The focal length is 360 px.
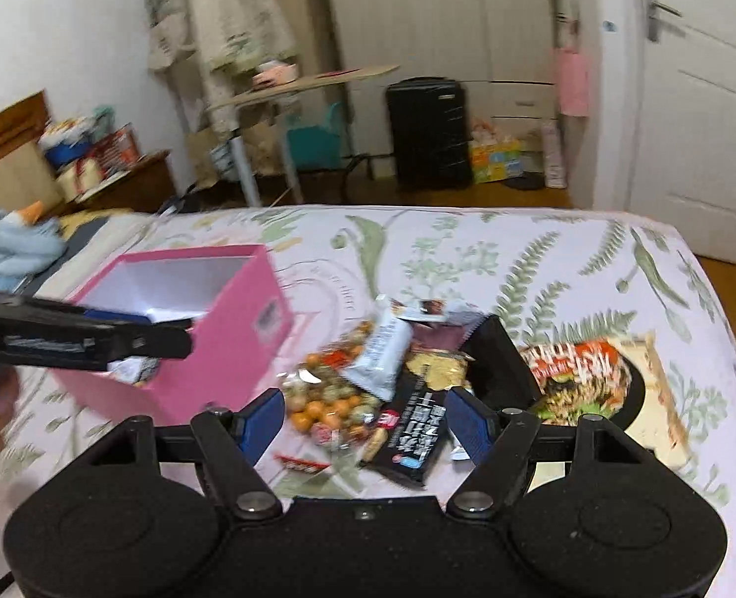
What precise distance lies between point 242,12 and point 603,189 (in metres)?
1.70

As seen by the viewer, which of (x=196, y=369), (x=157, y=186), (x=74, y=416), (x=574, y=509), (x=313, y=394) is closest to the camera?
(x=574, y=509)

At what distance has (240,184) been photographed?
1.85 metres

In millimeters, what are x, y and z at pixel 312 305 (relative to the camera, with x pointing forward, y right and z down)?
(458, -69, 8)

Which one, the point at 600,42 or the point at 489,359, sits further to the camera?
the point at 600,42

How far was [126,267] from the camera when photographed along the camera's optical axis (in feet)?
1.58

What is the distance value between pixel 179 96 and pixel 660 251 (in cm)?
228.2

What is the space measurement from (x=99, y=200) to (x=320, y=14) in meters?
1.38

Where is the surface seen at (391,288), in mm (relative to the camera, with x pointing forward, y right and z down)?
(459, 29, -14)

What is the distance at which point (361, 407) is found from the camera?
1.004 feet

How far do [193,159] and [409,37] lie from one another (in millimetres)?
1325

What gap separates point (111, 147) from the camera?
1.25 meters

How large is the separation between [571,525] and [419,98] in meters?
1.68

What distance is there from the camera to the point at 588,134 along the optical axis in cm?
114.1

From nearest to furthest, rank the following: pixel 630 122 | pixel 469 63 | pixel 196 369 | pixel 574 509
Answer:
pixel 574 509 → pixel 196 369 → pixel 630 122 → pixel 469 63

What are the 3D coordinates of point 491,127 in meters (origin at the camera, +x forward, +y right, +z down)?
(1.654, 0.627, -0.873)

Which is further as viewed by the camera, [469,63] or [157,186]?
[469,63]

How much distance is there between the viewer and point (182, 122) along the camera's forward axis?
179.5cm

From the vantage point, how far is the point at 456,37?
1394 mm

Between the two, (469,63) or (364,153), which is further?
(364,153)

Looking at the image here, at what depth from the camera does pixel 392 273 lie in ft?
1.59

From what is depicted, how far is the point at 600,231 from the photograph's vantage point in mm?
485

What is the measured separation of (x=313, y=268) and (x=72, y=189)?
4.282 feet
